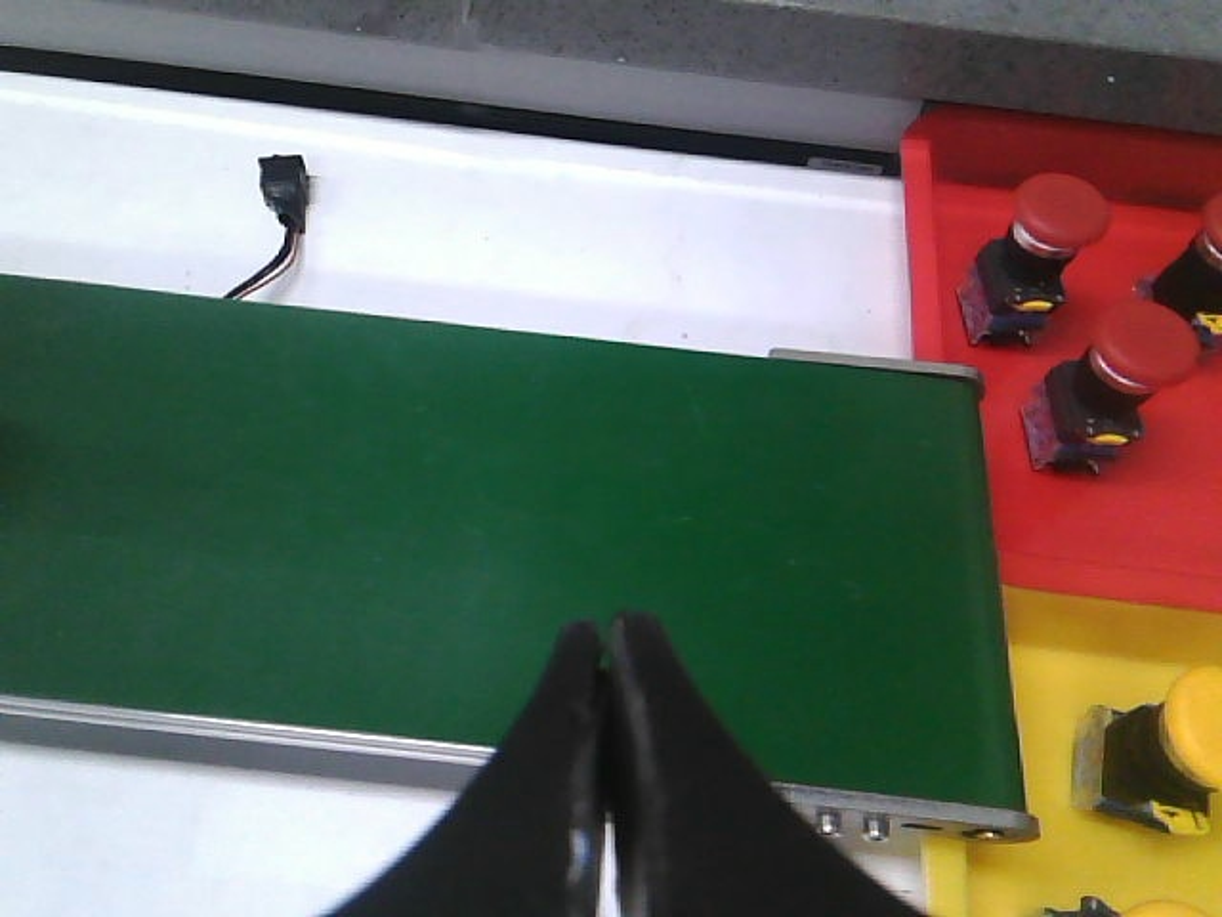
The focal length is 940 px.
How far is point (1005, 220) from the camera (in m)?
0.471
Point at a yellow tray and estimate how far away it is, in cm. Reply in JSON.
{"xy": [1079, 650], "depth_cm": 35.9}
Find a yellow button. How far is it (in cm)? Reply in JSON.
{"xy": [1194, 698], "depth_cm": 28.0}
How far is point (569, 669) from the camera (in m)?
0.097
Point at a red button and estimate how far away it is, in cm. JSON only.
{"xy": [1062, 211], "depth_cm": 37.2}
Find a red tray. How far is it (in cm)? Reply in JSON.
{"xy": [1131, 533], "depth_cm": 38.5}
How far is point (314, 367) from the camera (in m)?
0.331
